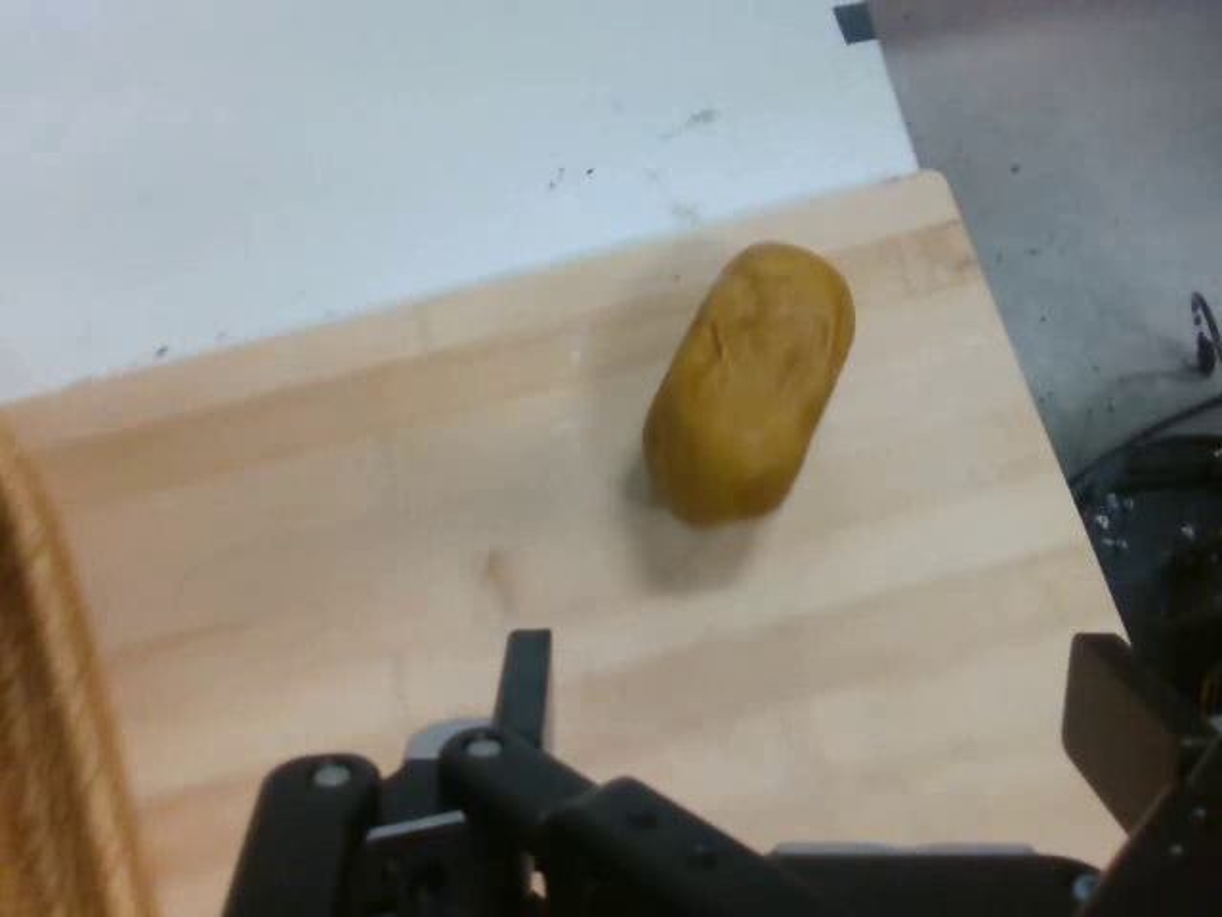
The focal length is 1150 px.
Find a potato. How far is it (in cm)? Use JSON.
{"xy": [749, 383], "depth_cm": 34.1}
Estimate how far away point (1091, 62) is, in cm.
123.5
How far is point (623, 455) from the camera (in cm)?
39.3
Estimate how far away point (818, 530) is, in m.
0.39
